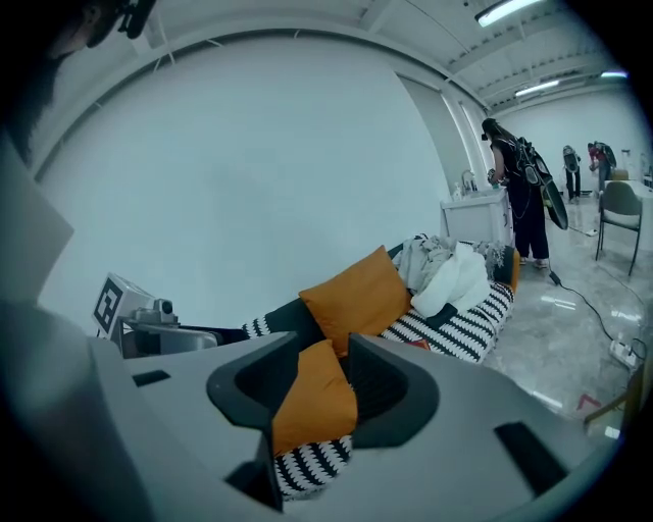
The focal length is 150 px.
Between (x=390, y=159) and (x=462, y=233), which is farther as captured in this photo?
(x=462, y=233)

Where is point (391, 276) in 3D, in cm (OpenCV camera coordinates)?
(33.9, 10.0, 79.6)

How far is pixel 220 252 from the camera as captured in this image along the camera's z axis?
67.7cm

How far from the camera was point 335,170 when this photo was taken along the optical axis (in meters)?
0.84

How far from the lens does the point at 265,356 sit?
69 millimetres

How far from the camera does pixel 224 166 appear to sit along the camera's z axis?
64.0 centimetres

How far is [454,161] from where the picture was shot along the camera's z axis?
1.34m

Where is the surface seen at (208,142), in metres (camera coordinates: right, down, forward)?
(-0.644, -0.626, 0.586)

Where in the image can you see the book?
(418, 344)

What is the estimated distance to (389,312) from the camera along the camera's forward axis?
0.74 meters

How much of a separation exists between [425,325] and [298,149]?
1.14m

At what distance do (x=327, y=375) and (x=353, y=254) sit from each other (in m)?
0.66

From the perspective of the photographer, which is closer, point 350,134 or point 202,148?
point 202,148

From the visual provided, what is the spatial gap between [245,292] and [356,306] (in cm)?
56.5

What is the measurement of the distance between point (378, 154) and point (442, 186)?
0.79 metres

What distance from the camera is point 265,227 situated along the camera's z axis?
2.445 feet

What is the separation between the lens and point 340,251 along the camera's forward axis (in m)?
0.89

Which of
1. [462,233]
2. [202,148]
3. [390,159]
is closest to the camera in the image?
[202,148]
